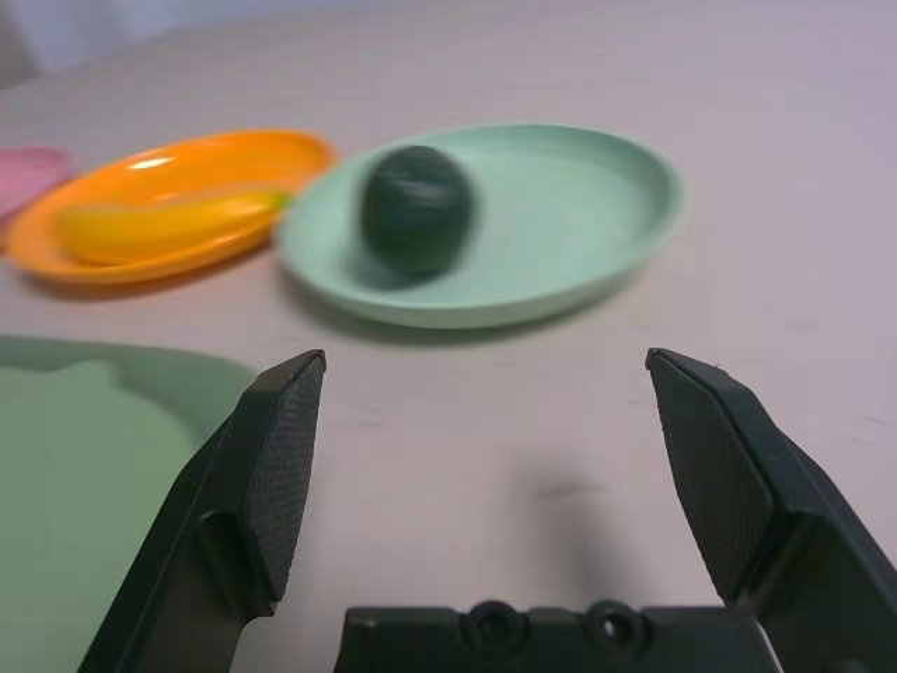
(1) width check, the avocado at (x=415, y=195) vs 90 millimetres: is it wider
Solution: Nope.
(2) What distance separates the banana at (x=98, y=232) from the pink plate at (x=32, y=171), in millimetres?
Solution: 207 millimetres.
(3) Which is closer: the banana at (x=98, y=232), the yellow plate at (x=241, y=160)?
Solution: The banana.
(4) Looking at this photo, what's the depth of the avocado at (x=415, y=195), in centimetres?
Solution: 21.5 centimetres.
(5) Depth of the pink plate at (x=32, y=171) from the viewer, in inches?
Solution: 16.1 inches.
